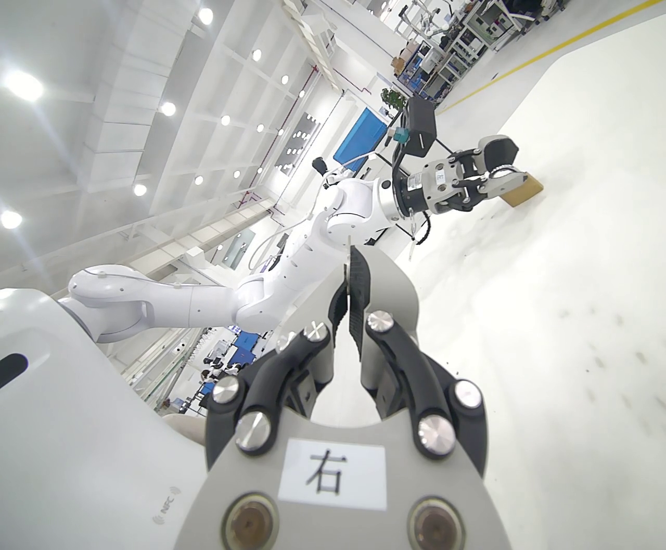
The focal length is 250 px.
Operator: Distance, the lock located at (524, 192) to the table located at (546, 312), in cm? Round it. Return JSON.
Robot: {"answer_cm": 18}
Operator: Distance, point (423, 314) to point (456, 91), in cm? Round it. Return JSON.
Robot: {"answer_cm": 650}
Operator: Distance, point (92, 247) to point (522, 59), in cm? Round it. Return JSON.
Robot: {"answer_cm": 639}
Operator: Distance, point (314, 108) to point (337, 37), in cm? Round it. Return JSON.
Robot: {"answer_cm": 149}
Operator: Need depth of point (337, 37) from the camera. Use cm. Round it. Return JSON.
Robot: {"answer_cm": 483}
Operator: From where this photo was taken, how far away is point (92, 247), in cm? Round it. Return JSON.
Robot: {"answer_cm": 341}
